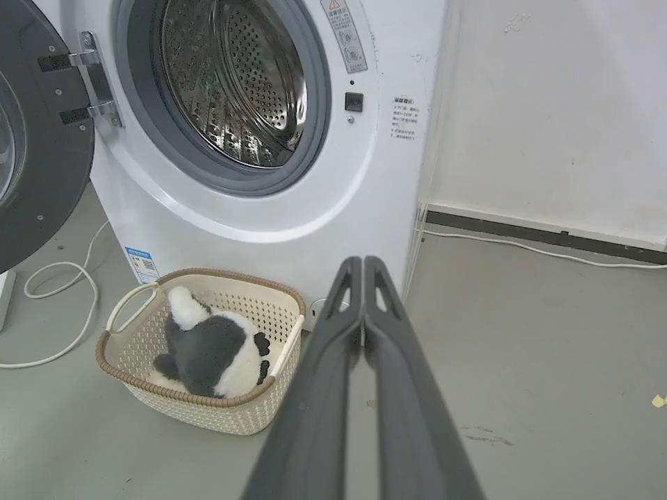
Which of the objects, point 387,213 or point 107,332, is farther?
point 107,332

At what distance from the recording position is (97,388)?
2.107ft

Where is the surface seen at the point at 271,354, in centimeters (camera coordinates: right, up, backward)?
(-11.3, -19.0, -63.2)

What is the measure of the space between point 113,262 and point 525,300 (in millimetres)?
1068

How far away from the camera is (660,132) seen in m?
0.715

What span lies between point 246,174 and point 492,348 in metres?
0.592

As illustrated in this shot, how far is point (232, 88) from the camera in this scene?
71.6 centimetres

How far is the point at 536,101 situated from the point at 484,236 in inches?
15.17

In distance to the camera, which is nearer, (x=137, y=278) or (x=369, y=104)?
(x=369, y=104)

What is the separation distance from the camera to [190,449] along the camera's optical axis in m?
0.555

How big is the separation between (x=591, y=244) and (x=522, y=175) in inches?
11.52

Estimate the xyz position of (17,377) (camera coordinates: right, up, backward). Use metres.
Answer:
(-0.605, -0.245, -0.665)

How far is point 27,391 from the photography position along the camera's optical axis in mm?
641

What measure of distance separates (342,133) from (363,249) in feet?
0.564

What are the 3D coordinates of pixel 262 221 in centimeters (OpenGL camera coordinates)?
(-12.0, 5.0, -58.5)

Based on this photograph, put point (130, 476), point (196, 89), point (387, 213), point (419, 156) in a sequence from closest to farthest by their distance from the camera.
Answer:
1. point (419, 156)
2. point (387, 213)
3. point (130, 476)
4. point (196, 89)

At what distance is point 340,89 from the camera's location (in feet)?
1.361

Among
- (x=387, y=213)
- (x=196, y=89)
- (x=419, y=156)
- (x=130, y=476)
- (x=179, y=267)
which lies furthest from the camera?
(x=179, y=267)

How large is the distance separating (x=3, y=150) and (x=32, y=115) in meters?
0.060

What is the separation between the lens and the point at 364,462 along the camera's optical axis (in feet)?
1.743

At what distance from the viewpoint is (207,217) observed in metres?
0.626

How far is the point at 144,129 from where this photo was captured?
564mm
